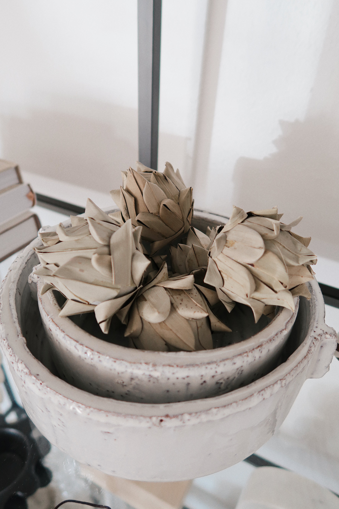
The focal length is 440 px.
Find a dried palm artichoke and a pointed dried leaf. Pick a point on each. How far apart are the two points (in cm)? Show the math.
Dried palm artichoke: at (92, 264), depth ≈ 33.1 cm
Pointed dried leaf: at (122, 255), depth ≈ 33.9 cm
Gap in the image plane ≈ 2.3 cm
Depth gap = 33.9 − 33.1 = 0.8 cm
Straight-line distance = √(gap in the image plane² + depth gap²) = √(2.3² + 0.8²) = 2.4 cm
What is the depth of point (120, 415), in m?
0.323
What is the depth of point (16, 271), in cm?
45.8
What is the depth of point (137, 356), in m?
0.338
